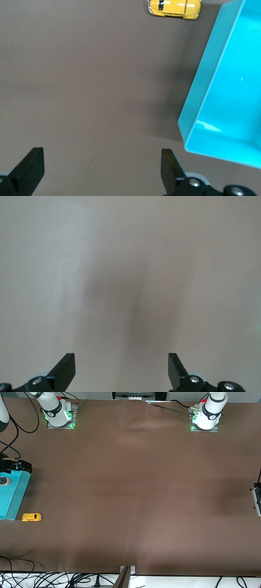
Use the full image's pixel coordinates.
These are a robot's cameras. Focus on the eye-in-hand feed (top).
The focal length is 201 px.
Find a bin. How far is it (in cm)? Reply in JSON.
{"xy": [209, 85], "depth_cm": 36.2}
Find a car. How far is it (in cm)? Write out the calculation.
Pixel: (174, 4)
Endpoints: (147, 3), (200, 8)
Size in pixels = √((200 − 147)² + (8 − 3)²) = 53 px
Actual size ≈ 11.0 cm
Distance from the camera = focal length × actual size / size in pixels = 201 × 11.0 / 53 = 41.7 cm
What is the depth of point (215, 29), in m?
0.426
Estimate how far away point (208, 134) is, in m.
0.504
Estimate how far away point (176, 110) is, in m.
0.504
